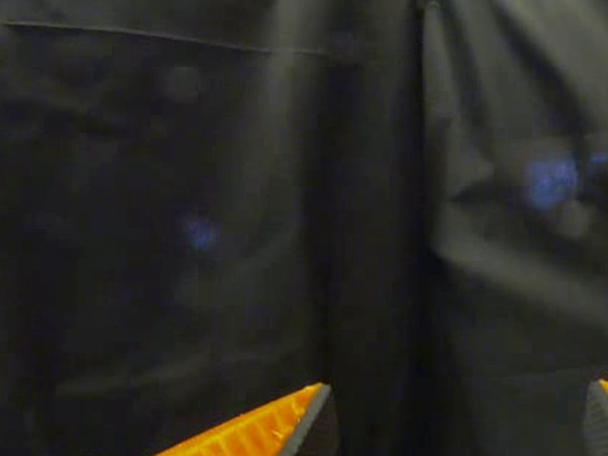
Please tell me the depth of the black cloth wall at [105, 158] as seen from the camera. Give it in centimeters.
41.5

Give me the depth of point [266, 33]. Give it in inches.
20.6

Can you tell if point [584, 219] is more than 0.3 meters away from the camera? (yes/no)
Yes.

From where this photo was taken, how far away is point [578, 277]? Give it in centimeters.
63.3

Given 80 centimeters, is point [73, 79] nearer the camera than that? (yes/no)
Yes.

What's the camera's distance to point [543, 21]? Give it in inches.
23.6

